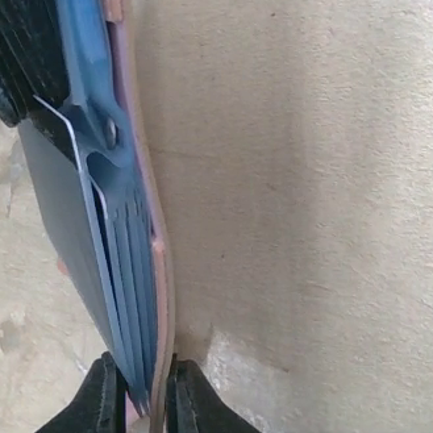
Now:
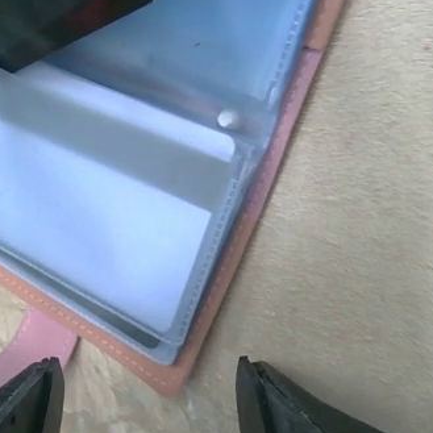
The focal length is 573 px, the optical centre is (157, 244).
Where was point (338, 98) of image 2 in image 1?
out of view
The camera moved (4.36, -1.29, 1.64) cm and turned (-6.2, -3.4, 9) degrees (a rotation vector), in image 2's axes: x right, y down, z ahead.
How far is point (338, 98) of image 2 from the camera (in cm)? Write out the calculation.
Match in image 1: out of view, so can't triangulate
Depth by eye ≈ 13.4 cm
